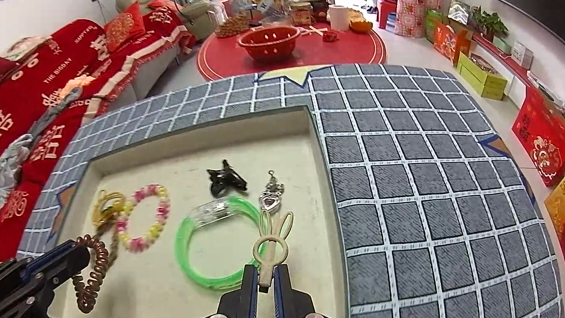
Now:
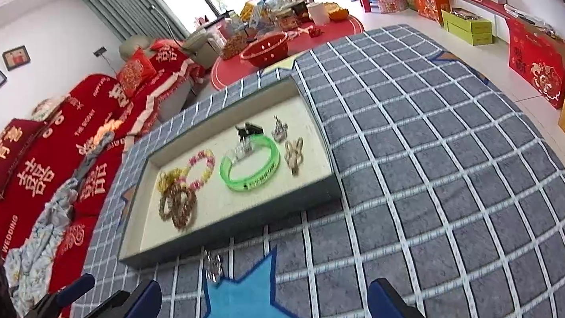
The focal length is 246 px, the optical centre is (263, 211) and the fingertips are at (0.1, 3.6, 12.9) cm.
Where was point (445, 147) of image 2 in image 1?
[478, 296]
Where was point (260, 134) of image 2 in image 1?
[243, 194]
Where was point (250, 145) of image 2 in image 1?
[226, 210]
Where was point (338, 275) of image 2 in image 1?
out of view
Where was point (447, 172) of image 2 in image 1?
out of view
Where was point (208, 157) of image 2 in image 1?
[161, 201]
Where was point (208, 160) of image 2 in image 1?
[160, 207]
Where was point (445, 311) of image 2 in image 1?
out of view
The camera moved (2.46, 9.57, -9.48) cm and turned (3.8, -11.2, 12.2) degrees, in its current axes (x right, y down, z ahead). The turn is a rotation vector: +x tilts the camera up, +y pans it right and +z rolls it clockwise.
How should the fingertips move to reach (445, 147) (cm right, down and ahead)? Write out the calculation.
In image 1: (478, 296)
Lens distortion: too large to triangulate
Depth ≈ 18.2 cm
Right of the camera ≈ 17.5 cm
Down from the camera ≈ -6.2 cm
Offset = (right, down, depth) − fingertips = (17.5, -6.2, 18.2) − (0.1, 3.6, 12.9) = (17.4, -9.8, 5.3) cm
If I closed now, would that point be between the fingertips? no
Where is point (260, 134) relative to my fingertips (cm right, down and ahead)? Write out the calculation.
In image 1: (243, 194)
Lens distortion: small
Corrected for the turn = (243, 194) rotated by (-3.8, 11.2, -12.2) degrees = (289, 210)
Shift in y = 210 − 134 = 76 px
Pixels from centre = 210 − 211 = -1 px
Depth = (focal length × move down − pixels from centre × move ahead) / shift = (246 × 9.57 − (-1) × (-9.48)) / 76 = (2354.22 − 9.48) / 76 = 2344.74 / 76 = 30.9 cm
Right of the camera ≈ -0.3 cm
Down from the camera ≈ -10.0 cm
Offset = (right, down, depth) − fingertips = (-0.3, -10.0, 30.9) − (0.1, 3.6, 12.9) = (-0.4, -13.6, 18.0) cm
If I closed now, would that point be between the fingertips? no
